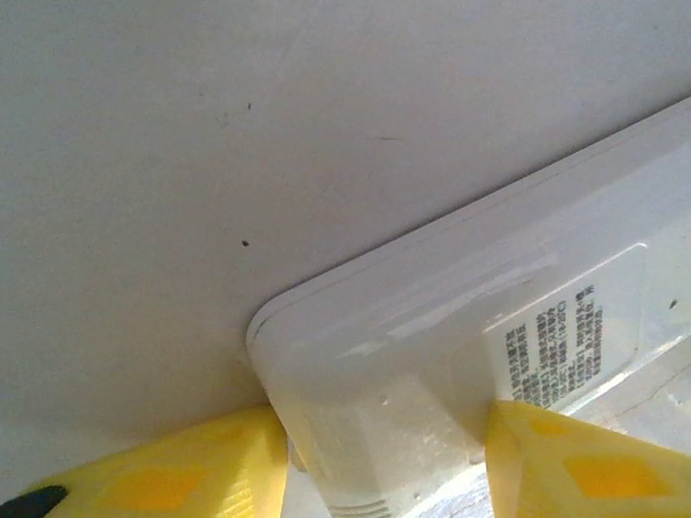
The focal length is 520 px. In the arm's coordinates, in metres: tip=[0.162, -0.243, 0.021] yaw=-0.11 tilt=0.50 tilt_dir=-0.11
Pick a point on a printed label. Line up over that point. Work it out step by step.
Printed label: pixel (554, 348)
Spot straight below the gripper: (384, 427)
Gap right in the picture ≈ 0.029 m
Gap up in the picture ≈ 0.014 m
Picture right, in the arm's axes = (cos(yaw), sin(yaw)) = (cos(-0.11), sin(-0.11)) = (0.994, -0.110)
Picture up, in the arm's axes = (-sin(yaw), cos(yaw)) = (0.110, 0.994)
Move = gap right * picture right + gap up * picture up = 0.029 * (0.994, -0.110) + 0.014 * (0.110, 0.994) = (0.030, 0.011) m
New position = tip + move = (0.162, -0.243) + (0.030, 0.011) = (0.192, -0.232) m
Distance to move = sqrt(0.030^2 + 0.011^2) = 0.032 m
Already lined up (within 0.02 m)? 0.032 >= 0.02, so no
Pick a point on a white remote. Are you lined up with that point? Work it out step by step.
White remote: pixel (521, 315)
Spot straight below the gripper: (384, 427)
Gap right in the picture ≈ 0.021 m
Gap up in the picture ≈ 0.023 m
Picture right, in the arm's axes = (cos(yaw), sin(yaw)) = (cos(-0.11), sin(-0.11)) = (0.994, -0.110)
Picture up, in the arm's axes = (-sin(yaw), cos(yaw)) = (0.110, 0.994)
Move = gap right * picture right + gap up * picture up = 0.021 * (0.994, -0.110) + 0.023 * (0.110, 0.994) = (0.023, 0.021) m
New position = tip + move = (0.162, -0.243) + (0.023, 0.021) = (0.185, -0.222) m
Distance to move = sqrt(0.023^2 + 0.021^2) = 0.031 m
Lined up (within 0.02 m)? 0.031 >= 0.02, so no
